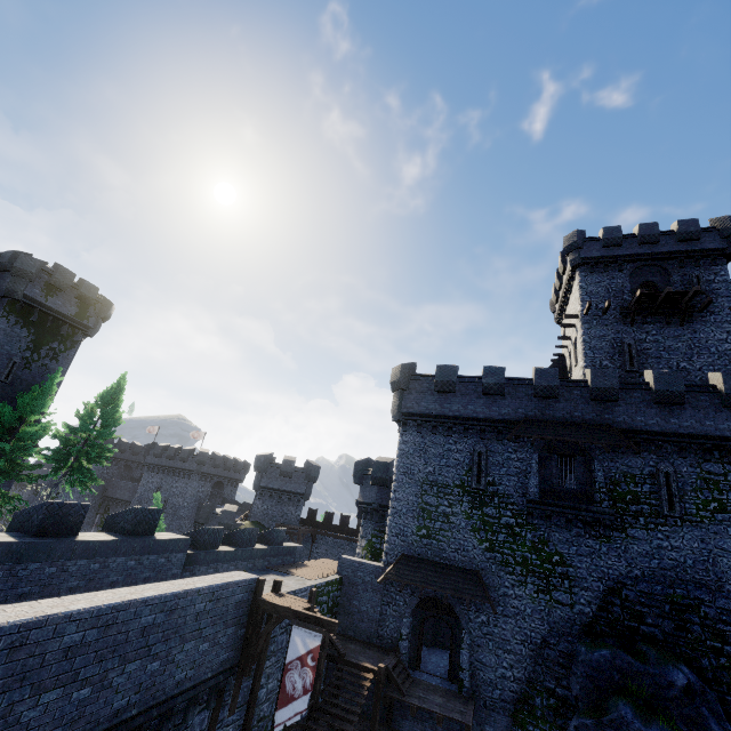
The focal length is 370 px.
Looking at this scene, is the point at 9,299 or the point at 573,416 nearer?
the point at 573,416

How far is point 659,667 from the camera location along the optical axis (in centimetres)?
1471

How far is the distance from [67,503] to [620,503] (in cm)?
2419

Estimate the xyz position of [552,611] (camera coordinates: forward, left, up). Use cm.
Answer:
(1839, -940, -1238)

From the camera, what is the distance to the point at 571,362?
32312 mm

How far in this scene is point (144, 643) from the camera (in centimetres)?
923

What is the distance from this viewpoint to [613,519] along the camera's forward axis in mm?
18703

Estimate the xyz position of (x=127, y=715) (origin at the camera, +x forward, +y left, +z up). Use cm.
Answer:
(880, 573, -843)

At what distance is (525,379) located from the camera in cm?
2295

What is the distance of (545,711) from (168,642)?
17.1 m

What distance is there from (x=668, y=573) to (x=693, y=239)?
2492 cm

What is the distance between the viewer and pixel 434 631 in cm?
2450

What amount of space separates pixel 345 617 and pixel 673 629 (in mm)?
15947

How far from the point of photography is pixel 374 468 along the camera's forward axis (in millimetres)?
28141

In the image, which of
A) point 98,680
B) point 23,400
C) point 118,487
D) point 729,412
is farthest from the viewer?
point 118,487

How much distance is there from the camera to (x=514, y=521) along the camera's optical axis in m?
20.5

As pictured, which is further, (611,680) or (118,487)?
(118,487)

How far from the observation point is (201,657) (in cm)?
1104

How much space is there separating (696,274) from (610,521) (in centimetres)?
2097

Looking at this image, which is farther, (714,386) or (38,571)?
(714,386)

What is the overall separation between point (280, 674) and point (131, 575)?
8.22m

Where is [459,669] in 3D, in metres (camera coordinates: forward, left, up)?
(18.52, -4.77, -15.42)

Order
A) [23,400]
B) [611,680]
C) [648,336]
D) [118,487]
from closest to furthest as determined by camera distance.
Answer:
[611,680] → [23,400] → [648,336] → [118,487]
